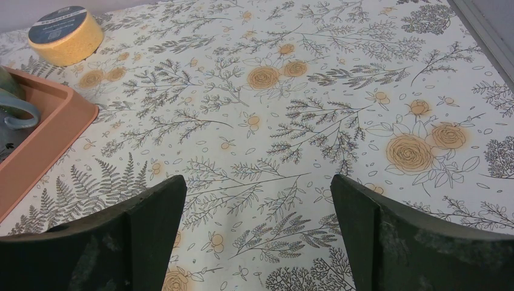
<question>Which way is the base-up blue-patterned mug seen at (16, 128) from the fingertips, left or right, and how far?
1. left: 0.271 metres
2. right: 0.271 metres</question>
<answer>1. left: 0.271 metres</answer>
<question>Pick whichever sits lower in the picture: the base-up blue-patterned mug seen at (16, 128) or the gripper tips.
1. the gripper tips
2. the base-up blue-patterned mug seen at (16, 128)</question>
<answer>1. the gripper tips</answer>
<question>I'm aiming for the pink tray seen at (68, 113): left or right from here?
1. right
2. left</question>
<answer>2. left</answer>
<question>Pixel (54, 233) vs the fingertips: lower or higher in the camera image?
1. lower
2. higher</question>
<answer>1. lower</answer>
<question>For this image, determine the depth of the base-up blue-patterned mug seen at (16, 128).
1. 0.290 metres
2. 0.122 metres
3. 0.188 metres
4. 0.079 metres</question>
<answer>1. 0.290 metres</answer>
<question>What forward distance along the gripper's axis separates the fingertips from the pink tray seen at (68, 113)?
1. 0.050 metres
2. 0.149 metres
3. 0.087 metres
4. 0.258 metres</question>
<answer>2. 0.149 metres</answer>
